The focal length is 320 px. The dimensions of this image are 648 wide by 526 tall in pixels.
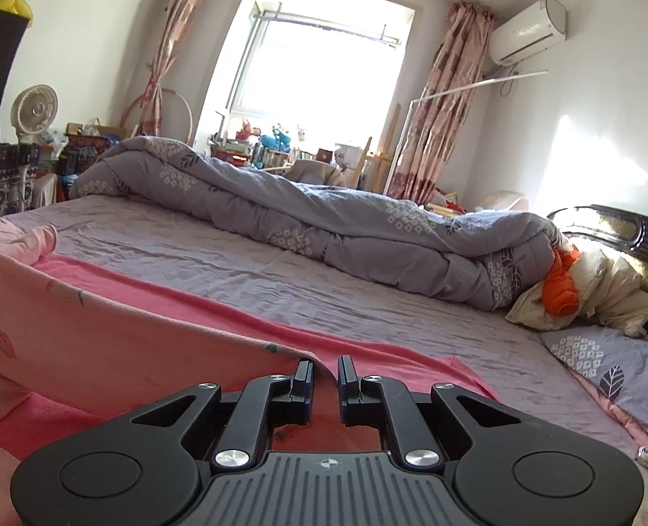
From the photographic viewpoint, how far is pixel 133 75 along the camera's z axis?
209.4 cm

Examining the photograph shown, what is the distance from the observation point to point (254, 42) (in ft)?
8.895

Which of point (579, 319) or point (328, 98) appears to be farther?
point (328, 98)

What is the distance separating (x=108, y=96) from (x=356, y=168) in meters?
2.125

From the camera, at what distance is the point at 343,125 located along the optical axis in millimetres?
2779

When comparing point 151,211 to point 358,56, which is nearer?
point 151,211

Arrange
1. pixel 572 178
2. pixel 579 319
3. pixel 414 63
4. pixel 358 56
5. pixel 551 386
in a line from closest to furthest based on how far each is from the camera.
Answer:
pixel 551 386, pixel 579 319, pixel 572 178, pixel 414 63, pixel 358 56

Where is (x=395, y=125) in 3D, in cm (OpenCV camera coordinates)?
(52.3, -103.1, 222.6)

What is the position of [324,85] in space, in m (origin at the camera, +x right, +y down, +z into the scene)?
(-0.002, -1.663, 2.713)

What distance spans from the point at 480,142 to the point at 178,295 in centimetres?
253.0

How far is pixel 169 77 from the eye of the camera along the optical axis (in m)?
2.147

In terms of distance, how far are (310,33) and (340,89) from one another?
72.5cm

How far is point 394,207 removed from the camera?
991 mm

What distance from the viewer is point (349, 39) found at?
2549 mm

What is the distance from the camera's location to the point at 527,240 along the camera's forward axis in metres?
0.909

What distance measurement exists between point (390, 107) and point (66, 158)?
87.75 inches

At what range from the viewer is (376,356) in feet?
1.619

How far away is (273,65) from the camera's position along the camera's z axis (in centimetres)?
275.5

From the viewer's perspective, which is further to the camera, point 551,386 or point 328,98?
point 328,98

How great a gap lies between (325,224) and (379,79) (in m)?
2.351

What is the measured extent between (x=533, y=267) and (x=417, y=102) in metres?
1.596

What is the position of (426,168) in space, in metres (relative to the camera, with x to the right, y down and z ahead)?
(0.704, -0.662, 2.108)

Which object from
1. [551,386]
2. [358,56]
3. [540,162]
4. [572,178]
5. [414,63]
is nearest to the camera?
[551,386]
